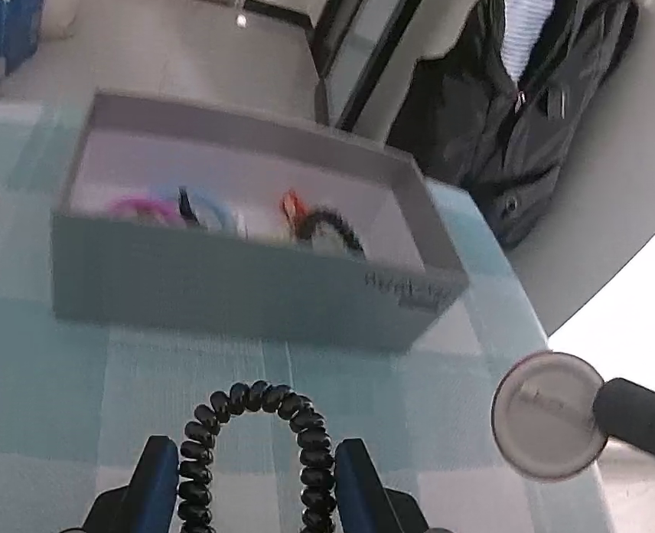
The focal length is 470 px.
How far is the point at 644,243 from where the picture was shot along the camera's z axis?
0.41 metres

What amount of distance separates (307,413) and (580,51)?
0.51 meters

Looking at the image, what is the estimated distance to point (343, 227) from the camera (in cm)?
27.3

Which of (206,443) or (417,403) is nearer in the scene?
(206,443)

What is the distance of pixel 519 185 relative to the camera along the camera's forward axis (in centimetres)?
50.4

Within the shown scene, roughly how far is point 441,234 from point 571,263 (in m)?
0.35

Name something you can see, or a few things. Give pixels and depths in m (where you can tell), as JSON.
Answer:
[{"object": "black coiled hair tie", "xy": [257, 488]}, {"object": "grey box", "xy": [254, 284], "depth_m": 0.186}]

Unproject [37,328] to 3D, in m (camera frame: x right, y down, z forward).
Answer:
(-0.120, 0.023, 0.169)

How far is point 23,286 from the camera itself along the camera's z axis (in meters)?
0.18

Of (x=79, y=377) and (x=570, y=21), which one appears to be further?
(x=570, y=21)

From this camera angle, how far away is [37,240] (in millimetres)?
198

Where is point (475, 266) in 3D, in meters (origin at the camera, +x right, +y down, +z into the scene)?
(0.112, -0.003, 0.346)

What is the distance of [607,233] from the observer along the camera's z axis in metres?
0.46

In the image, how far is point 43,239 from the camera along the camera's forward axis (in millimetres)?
200

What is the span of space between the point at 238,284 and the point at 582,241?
18.07 inches

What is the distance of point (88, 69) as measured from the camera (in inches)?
45.97

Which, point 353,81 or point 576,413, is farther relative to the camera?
point 353,81
